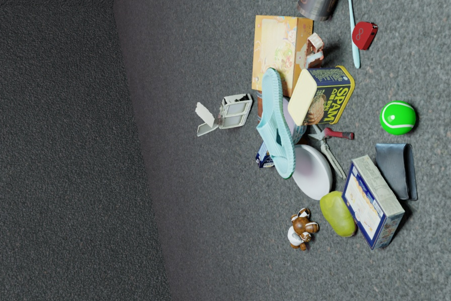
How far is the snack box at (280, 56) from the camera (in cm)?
118.3
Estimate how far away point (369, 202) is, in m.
0.931
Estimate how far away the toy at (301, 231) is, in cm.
123.7
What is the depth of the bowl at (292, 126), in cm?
119.6
